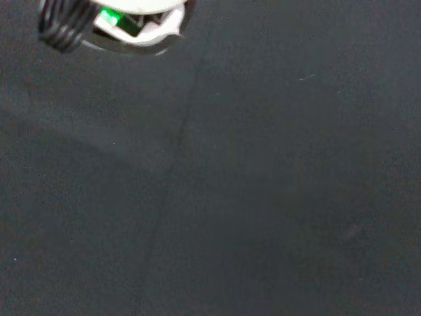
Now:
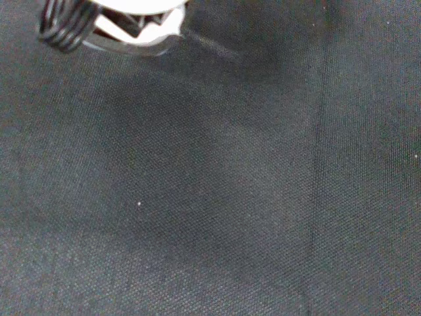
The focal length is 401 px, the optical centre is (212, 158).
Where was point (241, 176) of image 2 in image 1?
[153, 140]
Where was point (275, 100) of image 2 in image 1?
[171, 113]
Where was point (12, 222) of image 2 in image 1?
[67, 139]
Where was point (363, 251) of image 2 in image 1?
[192, 174]
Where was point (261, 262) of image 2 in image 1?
[155, 171]
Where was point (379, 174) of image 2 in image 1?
[204, 149]
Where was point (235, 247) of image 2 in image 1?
[147, 164]
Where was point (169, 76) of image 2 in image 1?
[130, 94]
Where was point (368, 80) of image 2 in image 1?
[208, 113]
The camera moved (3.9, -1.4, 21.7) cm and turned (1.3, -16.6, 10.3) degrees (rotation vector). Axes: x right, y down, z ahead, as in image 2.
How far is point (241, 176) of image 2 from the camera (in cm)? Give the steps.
Same point in image 1: (153, 140)
Lens distortion: small
With the camera's turn undone = (153, 140) rotated by (-1.3, 16.6, -10.3) degrees = (268, 149)
Disparity in x = 268 - 241 = 27 px
Pixels from centre = 268 - 212 = 56 px
Depth = (focal length × move right - pixels from centre × move ahead) / disparity = (401 × 3.9 - 56 × 21.7) / 27 = (1563.9 - 1215.2) / 27 = 348.7 / 27 = 12.9 cm
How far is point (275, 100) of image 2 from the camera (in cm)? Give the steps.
Same point in image 1: (171, 113)
Lens distortion: small
With the camera's turn undone = (171, 113) rotated by (-1.3, 16.6, -10.3) degrees = (281, 119)
Disparity in y = 119 - 100 = 19 px
Pixels from centre = 119 - 158 = -39 px
Depth = (focal length × move down - pixels from centre × move ahead) / disparity = (401 × (-1.4) - (-39) × 21.7) / 19 = (-561.4 - (-846.3)) / 19 = 284.9 / 19 = 15.0 cm
